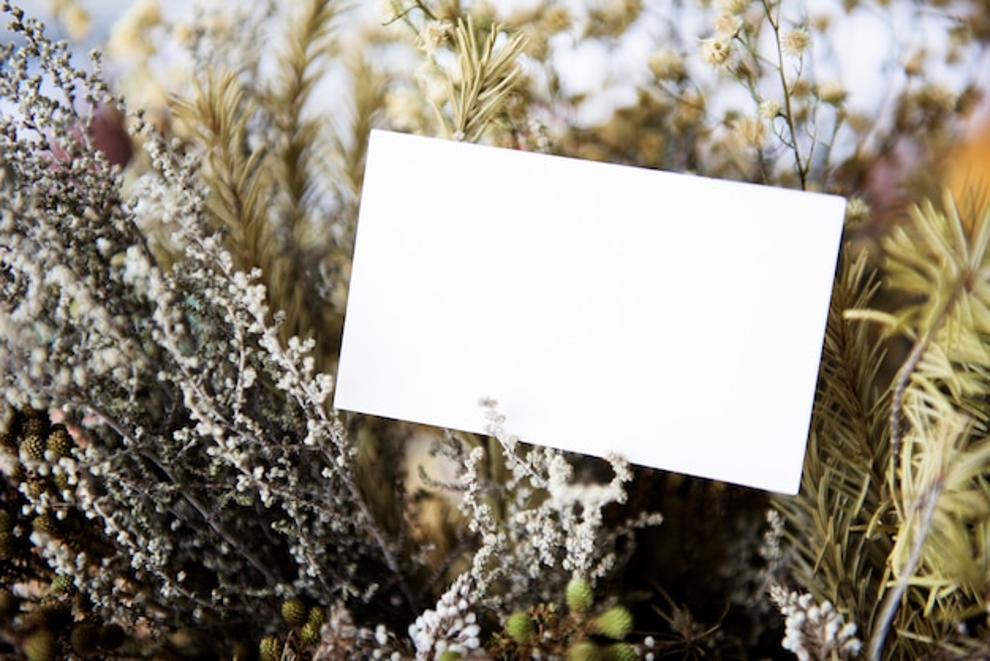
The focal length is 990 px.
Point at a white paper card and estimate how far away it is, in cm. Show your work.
Pixel: (590, 307)
Opposite edges: (353, 264), (818, 350)
Apparent span = √((818 - 353)² + (350 - 264)²) = 473 px
True span ≈ 8.9 cm
Depth = focal length × true span / apparent span = 990 × 8.9 / 473 = 18.6 cm
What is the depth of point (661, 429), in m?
0.187
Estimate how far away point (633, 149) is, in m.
0.232
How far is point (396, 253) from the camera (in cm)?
19.1
